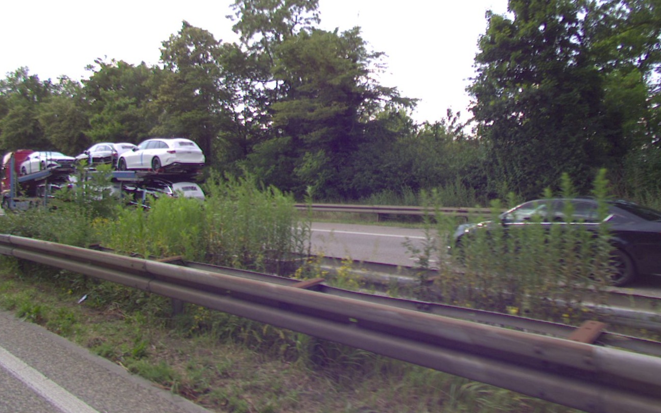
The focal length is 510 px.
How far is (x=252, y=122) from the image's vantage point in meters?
32.1

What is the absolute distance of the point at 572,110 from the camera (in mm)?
18571

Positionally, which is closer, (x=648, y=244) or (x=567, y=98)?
(x=648, y=244)

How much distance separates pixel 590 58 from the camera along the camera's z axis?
20254 mm

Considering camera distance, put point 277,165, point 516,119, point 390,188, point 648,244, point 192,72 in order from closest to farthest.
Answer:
point 648,244, point 516,119, point 390,188, point 277,165, point 192,72

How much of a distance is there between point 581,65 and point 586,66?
1.67 ft

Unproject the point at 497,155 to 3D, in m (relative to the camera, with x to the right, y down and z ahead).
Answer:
(6.83, -2.00, 20.45)

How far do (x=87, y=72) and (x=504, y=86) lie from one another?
40475 millimetres

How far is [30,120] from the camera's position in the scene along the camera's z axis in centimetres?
5183

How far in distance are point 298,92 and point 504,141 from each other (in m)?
15.8

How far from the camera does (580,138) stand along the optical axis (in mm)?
18474

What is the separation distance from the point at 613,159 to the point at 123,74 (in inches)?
1738

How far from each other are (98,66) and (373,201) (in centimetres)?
3563

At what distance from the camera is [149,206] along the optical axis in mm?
6802

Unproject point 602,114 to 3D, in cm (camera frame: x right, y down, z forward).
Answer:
(1115, -367, 2030)

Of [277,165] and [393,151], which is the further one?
[277,165]

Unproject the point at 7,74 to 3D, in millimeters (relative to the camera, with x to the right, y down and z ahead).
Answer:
(-40146, -16047, 64085)

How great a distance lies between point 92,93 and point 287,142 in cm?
2645

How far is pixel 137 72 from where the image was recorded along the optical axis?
45231 millimetres

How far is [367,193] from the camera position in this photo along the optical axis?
25584mm

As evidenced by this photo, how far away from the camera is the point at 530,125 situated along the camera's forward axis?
19.6 metres

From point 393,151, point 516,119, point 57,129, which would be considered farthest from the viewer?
point 57,129

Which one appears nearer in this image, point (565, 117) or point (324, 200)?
point (565, 117)
